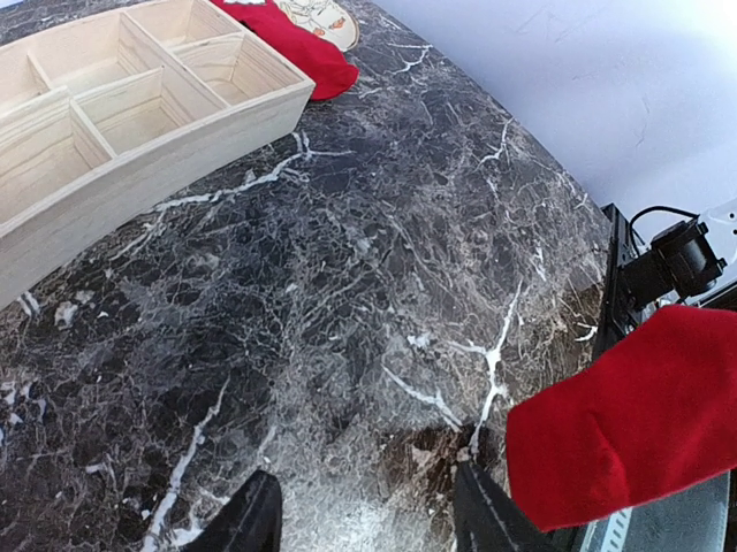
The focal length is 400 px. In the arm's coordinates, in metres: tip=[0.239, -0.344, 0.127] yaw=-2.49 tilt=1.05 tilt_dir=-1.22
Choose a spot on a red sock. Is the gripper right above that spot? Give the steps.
Red sock: at (638, 428)
Spot straight below the gripper: (263, 489)
Gap right in the picture ~ 0.123 m
Gap up in the picture ~ 0.009 m
Picture right, in the arm's axes = (cos(yaw), sin(yaw)) = (cos(-2.49), sin(-2.49)) = (-0.795, -0.606)
Picture up, in the arm's axes = (-sin(yaw), cos(yaw)) = (0.606, -0.795)
Move = gap right * picture right + gap up * picture up = 0.123 * (-0.795, -0.606) + 0.009 * (0.606, -0.795) = (-0.092, -0.082) m
New position = tip + move = (0.239, -0.344) + (-0.092, -0.082) = (0.147, -0.426) m
Distance to move = sqrt((-0.092)**2 + (-0.082)**2) = 0.123 m
Lined up (within 0.02 m)? 0.123 >= 0.02, so no
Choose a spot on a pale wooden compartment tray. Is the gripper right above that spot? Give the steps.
Pale wooden compartment tray: at (129, 102)
Spot straight below the gripper: (263, 489)
Gap right in the picture ~ -0.134 m
Gap up in the picture ~ 0.224 m
Picture right, in the arm's axes = (cos(yaw), sin(yaw)) = (cos(-2.49), sin(-2.49)) = (-0.795, -0.606)
Picture up, in the arm's axes = (-sin(yaw), cos(yaw)) = (0.606, -0.795)
Move = gap right * picture right + gap up * picture up = -0.134 * (-0.795, -0.606) + 0.224 * (0.606, -0.795) = (0.242, -0.097) m
New position = tip + move = (0.239, -0.344) + (0.242, -0.097) = (0.481, -0.441) m
Distance to move = sqrt(0.242**2 + (-0.097)**2) = 0.261 m
Lined up (within 0.02 m)? 0.261 >= 0.02, so no
